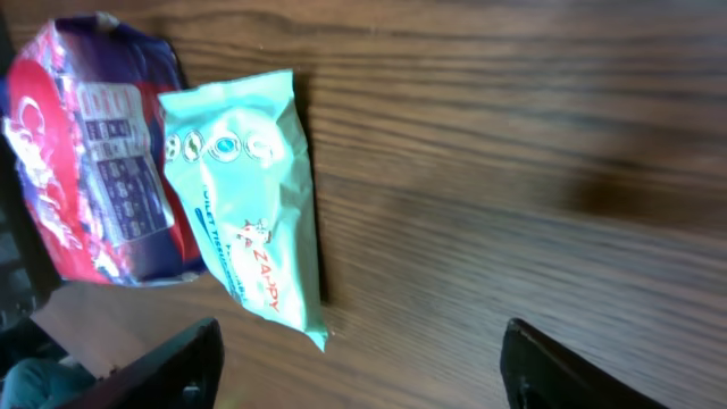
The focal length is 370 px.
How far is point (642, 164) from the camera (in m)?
0.10
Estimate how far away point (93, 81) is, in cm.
16.1
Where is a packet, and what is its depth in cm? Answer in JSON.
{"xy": [239, 164], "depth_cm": 15.4}
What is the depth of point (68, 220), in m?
0.18
